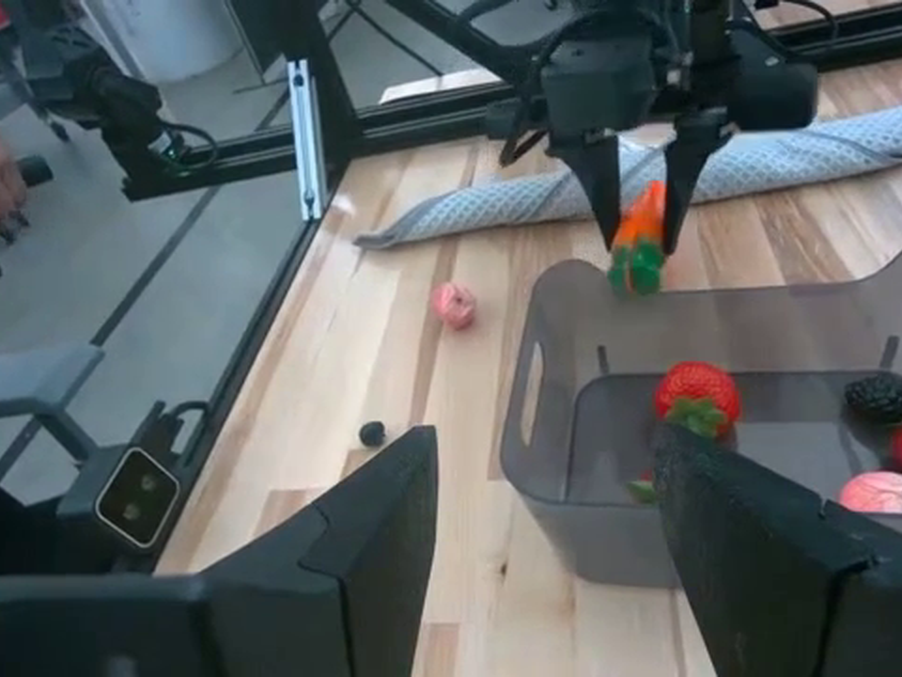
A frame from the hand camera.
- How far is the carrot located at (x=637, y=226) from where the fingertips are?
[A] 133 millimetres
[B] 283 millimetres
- B
